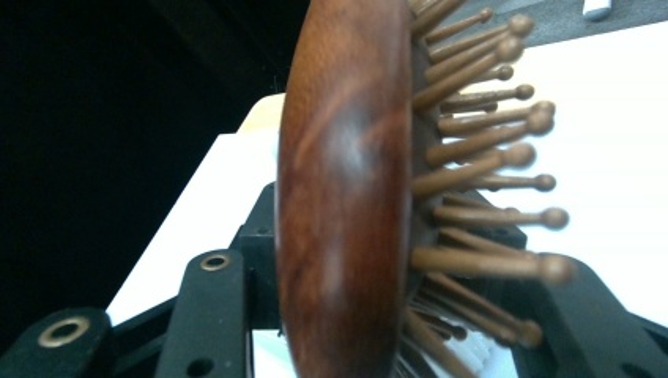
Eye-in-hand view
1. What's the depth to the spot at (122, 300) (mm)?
413 millimetres from the camera.
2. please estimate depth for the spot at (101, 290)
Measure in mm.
1038 millimetres.
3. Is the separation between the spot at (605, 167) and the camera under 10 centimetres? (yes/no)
no
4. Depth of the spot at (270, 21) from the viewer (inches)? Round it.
Close to 55 inches.
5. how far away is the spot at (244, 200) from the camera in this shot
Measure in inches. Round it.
It's 16 inches away.
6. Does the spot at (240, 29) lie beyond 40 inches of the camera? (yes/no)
yes
